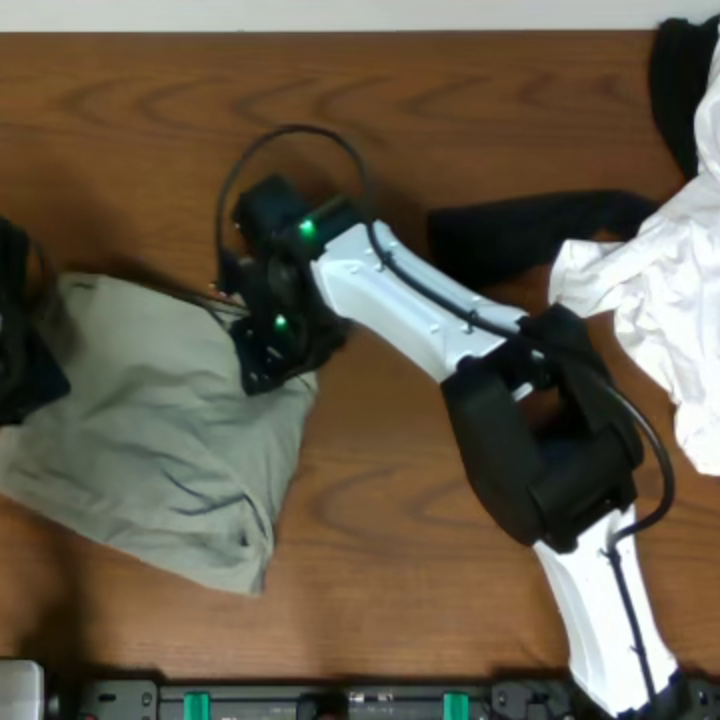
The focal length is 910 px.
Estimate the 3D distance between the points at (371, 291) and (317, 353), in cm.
22.9
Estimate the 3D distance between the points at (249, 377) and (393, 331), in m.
0.303
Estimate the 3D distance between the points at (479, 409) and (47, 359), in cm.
39.5
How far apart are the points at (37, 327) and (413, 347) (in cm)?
33.6
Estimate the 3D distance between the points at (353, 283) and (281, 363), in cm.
20.4
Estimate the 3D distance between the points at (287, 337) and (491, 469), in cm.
31.1
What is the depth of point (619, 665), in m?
0.643
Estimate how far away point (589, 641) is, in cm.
64.0
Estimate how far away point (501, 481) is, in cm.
54.5
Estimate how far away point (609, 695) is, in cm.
66.0
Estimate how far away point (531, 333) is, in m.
0.556
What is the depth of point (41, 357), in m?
0.772
